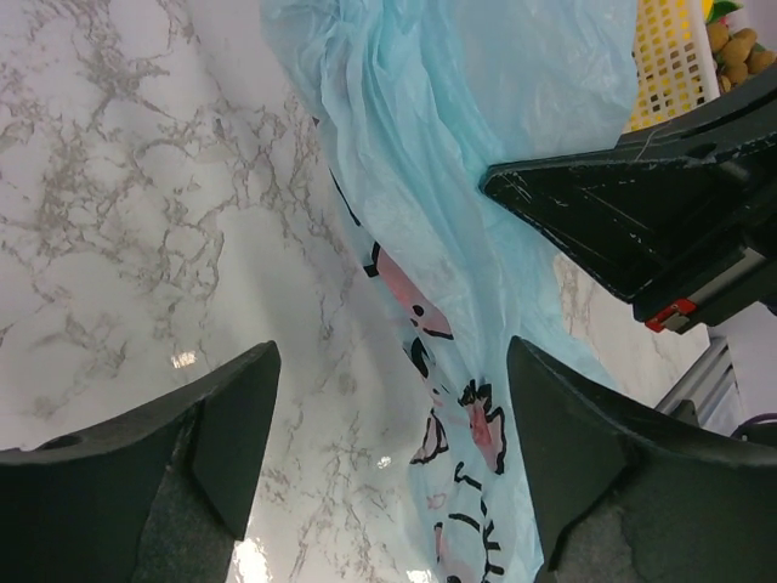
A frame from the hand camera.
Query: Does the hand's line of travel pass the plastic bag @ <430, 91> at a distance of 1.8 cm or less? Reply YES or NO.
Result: NO
